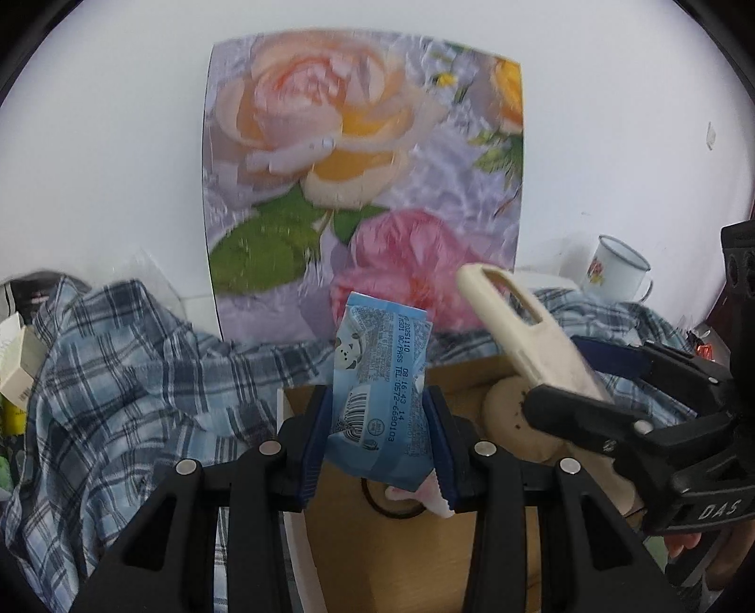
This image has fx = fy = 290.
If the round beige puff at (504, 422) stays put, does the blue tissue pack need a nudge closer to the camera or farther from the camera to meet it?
Farther.
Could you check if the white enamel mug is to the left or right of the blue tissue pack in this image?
Right.
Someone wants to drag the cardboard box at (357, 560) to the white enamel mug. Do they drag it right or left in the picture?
Right.
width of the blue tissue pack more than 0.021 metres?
Yes.
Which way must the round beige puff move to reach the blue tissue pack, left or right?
Left.
